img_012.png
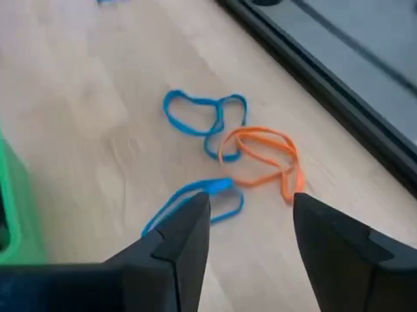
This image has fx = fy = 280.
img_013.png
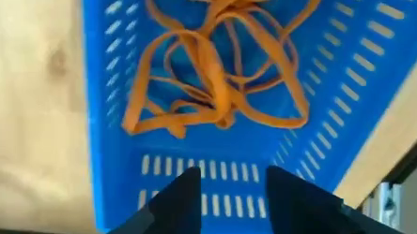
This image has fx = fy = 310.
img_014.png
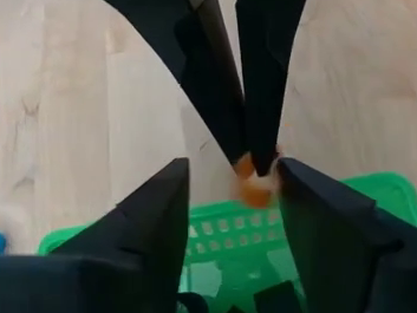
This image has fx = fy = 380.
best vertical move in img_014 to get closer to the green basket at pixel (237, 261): down
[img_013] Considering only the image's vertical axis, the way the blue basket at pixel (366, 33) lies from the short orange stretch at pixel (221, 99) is up.
